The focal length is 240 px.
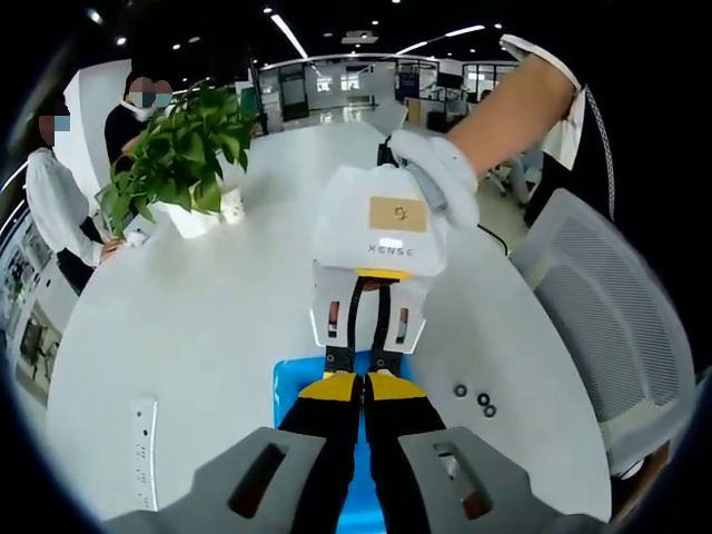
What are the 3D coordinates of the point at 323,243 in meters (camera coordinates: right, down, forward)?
(-0.018, -0.012, 0.113)

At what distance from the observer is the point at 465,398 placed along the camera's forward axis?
0.205 m

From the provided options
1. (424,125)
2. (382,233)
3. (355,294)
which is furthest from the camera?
(424,125)

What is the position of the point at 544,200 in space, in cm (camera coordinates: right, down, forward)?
(141.6, -52.2, 135.6)

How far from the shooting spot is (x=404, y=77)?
12.989 ft

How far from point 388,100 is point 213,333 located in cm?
588.0

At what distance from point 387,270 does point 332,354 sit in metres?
0.094

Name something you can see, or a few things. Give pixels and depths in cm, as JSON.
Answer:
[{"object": "blue container", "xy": [287, 392], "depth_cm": 19.5}, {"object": "table", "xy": [201, 335], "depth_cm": 27.0}]

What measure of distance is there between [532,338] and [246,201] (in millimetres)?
674

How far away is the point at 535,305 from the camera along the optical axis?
0.922 ft

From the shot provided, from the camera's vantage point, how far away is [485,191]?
2.093 m

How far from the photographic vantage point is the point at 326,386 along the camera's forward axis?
0.091 metres

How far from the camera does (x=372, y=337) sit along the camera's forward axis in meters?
0.270

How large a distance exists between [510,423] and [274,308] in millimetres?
329

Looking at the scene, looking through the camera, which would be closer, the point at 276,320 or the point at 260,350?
the point at 260,350

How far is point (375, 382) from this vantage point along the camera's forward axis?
0.099 m

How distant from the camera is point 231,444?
0.170 meters

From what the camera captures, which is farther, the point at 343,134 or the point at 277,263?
the point at 343,134
